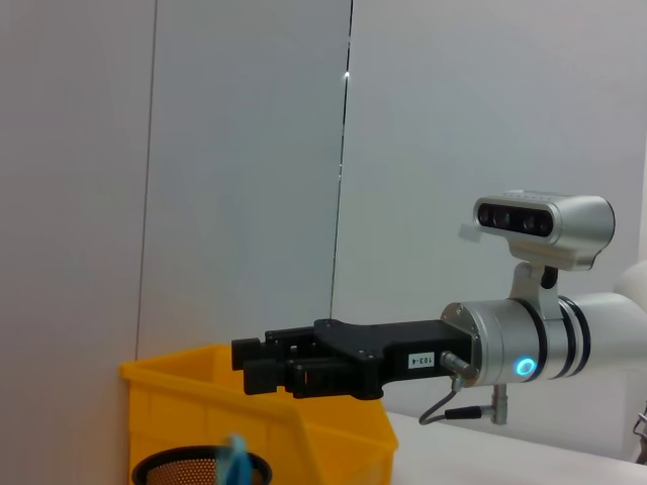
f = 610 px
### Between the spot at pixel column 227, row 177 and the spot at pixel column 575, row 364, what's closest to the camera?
the spot at pixel column 575, row 364

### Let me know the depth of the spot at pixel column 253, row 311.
approx. 0.738 m

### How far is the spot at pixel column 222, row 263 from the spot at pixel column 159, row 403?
approx. 0.187 m

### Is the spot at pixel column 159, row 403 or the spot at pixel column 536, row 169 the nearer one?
the spot at pixel column 159, row 403

